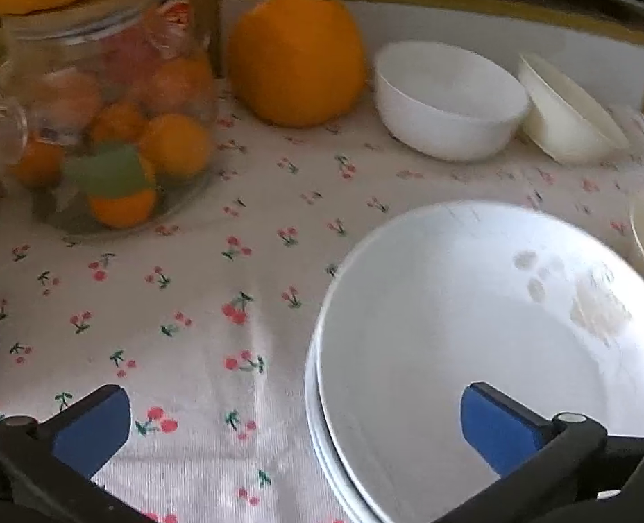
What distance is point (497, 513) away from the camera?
0.064 metres

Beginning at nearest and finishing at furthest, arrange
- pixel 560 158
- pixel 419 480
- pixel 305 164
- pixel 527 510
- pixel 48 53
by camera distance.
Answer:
pixel 527 510, pixel 419 480, pixel 48 53, pixel 305 164, pixel 560 158

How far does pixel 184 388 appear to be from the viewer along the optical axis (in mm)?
211

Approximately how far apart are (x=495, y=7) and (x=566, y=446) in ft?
1.380

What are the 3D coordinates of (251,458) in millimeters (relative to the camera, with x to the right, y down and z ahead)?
(-27, 78, 194)

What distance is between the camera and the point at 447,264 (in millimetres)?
239

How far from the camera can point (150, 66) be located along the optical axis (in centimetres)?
24.3

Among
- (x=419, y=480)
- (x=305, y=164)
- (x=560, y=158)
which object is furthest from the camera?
(x=560, y=158)

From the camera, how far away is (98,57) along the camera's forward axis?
0.216 metres

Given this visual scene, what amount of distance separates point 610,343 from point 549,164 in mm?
187

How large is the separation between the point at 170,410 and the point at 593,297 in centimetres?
20.4

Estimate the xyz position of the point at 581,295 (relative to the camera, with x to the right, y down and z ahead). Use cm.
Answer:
(12.8, 1.6, 23.2)

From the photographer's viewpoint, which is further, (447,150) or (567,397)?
(447,150)

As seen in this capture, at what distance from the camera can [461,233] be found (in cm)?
23.8

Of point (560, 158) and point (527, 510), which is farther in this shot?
point (560, 158)

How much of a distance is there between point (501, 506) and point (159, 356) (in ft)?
0.601

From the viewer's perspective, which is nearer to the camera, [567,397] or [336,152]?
[567,397]

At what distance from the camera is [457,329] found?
0.231 m

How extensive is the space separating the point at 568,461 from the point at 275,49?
292mm

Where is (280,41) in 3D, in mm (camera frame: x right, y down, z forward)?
(-25, -137, 302)

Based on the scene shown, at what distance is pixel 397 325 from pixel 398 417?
40 mm

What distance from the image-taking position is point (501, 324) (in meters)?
0.231

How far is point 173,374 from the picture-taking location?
215 mm
